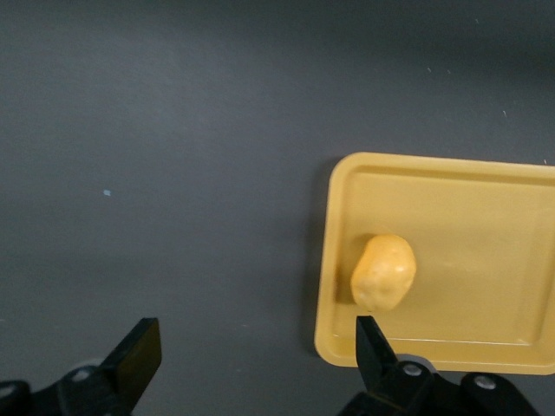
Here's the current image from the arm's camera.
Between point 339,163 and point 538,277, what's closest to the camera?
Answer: point 339,163
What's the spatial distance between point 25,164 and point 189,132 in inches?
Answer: about 7.8 in
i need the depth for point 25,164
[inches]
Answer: about 15.4 in
